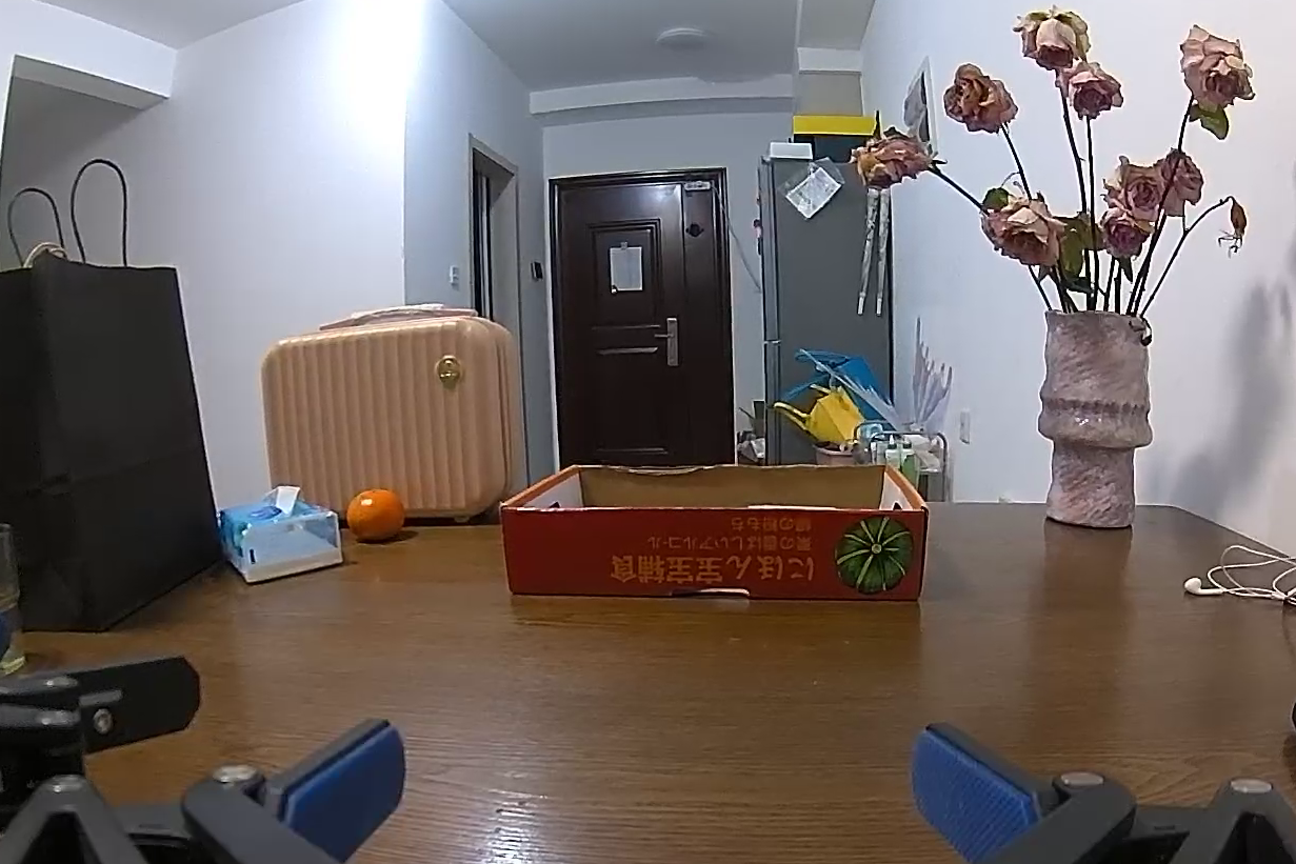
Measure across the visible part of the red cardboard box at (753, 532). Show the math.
Physical span ~ 32.5 cm
Edge pixels: (502, 530), (925, 534)
Span in the image = sqrt((925 - 502)**2 + (534 - 530)**2) = 423 px
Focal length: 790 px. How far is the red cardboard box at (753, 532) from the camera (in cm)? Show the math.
Depth = focal length * physical span / span in the image = 790 * 32.5 / 423 = 60.7 cm
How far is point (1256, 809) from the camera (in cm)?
7.3
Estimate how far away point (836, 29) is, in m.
3.222
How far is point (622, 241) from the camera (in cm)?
495.4
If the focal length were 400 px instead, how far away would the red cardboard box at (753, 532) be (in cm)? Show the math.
Depth = focal length * physical span / span in the image = 400 * 32.5 / 423 = 30.7 cm
